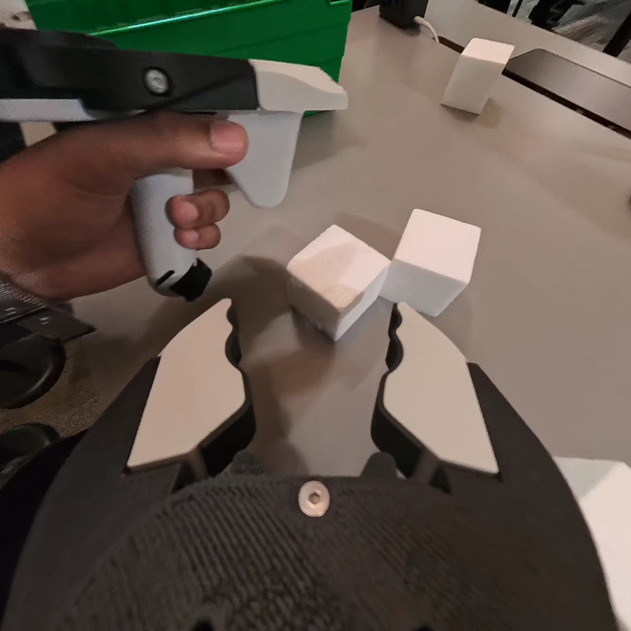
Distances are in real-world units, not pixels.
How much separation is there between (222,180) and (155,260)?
6.5 centimetres

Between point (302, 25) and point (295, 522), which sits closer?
point (295, 522)

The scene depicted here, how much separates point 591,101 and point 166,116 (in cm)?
51.6

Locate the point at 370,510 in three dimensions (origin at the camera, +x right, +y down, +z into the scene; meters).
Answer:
(0.010, 0.036, 0.049)

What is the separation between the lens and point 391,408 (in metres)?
0.073

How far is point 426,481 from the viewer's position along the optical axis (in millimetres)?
65

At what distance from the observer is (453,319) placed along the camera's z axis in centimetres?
20.3

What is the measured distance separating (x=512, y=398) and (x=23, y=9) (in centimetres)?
74.1

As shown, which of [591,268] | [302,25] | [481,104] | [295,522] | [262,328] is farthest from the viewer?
[481,104]

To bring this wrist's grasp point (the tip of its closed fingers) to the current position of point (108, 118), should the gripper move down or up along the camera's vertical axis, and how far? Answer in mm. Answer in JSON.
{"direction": "up", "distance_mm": 66}

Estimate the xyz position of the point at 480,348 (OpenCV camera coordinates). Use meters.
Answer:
(0.120, 0.024, 0.193)

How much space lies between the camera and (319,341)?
0.642 ft

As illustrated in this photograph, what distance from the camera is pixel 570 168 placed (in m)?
0.281

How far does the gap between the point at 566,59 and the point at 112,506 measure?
0.675 metres

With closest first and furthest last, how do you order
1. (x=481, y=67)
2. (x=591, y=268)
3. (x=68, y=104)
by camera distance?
(x=68, y=104)
(x=591, y=268)
(x=481, y=67)

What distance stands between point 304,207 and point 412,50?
0.371 meters

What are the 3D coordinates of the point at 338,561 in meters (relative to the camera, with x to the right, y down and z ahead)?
(0.004, 0.040, 0.043)

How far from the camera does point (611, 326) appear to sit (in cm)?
20.0

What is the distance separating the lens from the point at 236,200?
0.261m

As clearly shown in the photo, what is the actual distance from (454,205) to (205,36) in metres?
0.260

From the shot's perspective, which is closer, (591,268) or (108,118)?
(108,118)

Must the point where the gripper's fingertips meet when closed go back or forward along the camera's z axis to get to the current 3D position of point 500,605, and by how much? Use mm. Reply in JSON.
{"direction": "back", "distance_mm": 107}

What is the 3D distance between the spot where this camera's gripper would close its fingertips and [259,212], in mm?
152

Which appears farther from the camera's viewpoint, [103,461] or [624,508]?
[624,508]

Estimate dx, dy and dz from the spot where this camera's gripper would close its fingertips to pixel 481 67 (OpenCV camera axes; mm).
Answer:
(183, -266, 145)

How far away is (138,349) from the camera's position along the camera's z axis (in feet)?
0.633

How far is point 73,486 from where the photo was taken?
0.055 meters
